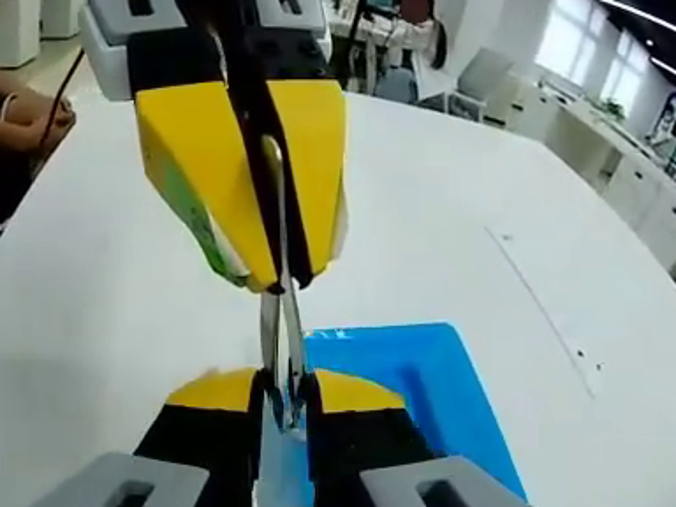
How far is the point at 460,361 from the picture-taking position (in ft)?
0.807

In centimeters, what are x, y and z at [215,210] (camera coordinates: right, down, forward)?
(-2.4, -0.8, 6.9)

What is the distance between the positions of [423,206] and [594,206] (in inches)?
23.29

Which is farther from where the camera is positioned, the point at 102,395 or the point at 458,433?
the point at 458,433

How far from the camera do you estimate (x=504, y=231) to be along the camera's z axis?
1.667 ft

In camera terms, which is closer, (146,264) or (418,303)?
(146,264)

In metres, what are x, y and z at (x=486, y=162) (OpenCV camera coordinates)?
(0.308, -0.174, 0.702)

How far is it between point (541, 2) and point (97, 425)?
489.1cm

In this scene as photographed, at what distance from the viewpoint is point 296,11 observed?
3.79 inches

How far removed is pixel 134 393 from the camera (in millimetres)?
202

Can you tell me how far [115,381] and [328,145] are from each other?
21.4 cm

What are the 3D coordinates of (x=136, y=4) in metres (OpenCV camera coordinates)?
(-0.055, -0.069, 0.075)

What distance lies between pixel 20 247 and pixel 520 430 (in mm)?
456

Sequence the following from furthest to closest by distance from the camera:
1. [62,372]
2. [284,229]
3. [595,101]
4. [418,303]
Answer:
[595,101] → [418,303] → [62,372] → [284,229]

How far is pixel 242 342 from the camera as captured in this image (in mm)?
260

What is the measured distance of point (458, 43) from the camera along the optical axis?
3770 mm

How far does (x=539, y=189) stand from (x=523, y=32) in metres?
3.974

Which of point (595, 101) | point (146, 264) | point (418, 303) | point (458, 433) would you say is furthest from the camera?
point (595, 101)

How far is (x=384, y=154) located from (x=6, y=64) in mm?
3320

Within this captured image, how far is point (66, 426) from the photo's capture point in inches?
6.47

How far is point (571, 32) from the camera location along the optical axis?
3889mm

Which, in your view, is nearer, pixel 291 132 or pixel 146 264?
pixel 291 132

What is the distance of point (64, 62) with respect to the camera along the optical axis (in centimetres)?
218.0
